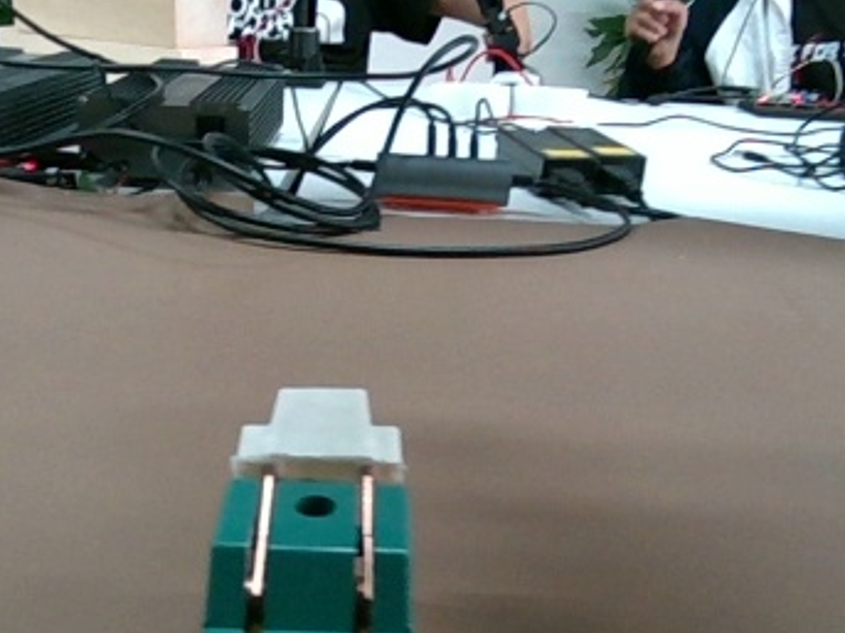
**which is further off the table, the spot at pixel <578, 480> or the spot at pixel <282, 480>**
spot at pixel <282, 480>

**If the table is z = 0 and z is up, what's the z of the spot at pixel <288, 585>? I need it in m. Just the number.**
0.040

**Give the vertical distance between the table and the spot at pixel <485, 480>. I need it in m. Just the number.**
0.000

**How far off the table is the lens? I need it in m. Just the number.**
0.157

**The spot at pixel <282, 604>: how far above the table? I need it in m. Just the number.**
0.037

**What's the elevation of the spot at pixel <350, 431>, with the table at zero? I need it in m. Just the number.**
0.053

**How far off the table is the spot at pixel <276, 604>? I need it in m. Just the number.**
0.037

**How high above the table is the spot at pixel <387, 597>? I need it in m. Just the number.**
0.038

